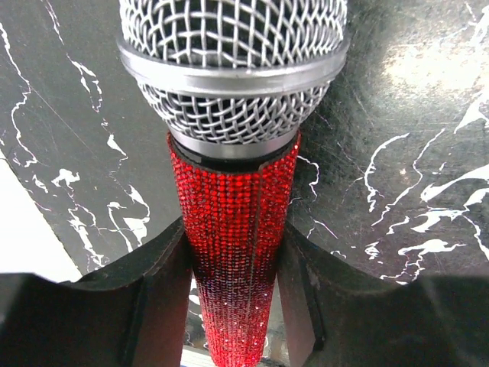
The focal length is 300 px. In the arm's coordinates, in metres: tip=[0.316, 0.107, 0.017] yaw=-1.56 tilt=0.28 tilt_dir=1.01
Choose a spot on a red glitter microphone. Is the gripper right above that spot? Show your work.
Red glitter microphone: pixel (233, 73)
Spot straight below the gripper: (235, 222)
Error right in the picture: about 0.010 m
Error up in the picture: about 0.090 m
Picture right, in the arm's axes = (cos(yaw), sin(yaw)) = (cos(-1.56), sin(-1.56)) = (0.011, -1.000)
Picture up, in the arm's axes = (-sin(yaw), cos(yaw)) = (1.000, 0.011)
Move = error right * picture right + error up * picture up = 0.010 * (0.011, -1.000) + 0.090 * (1.000, 0.011) = (0.090, -0.009) m
Target = tip + move = (0.316, 0.107) + (0.090, -0.009) = (0.406, 0.098) m
Distance to move = sqrt(0.090^2 + (-0.009)^2) = 0.090 m
Lined up (within 0.02 m)? 0.090 >= 0.02, so no
